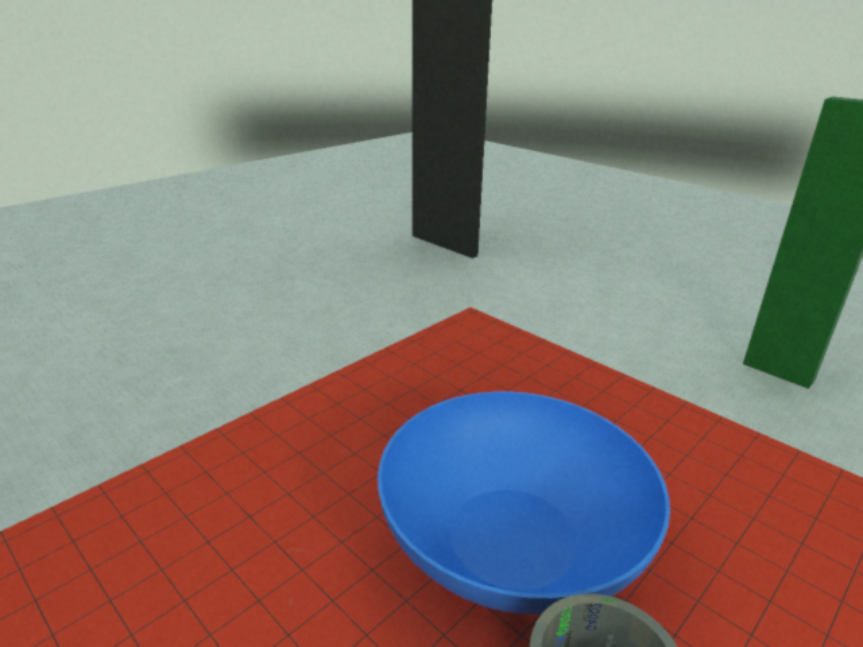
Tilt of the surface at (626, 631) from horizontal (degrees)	89°
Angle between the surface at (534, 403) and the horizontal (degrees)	78°
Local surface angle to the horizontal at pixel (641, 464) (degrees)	77°
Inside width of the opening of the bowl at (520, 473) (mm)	172 millimetres
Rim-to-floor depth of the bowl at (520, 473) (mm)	54 millimetres
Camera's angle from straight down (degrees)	61°
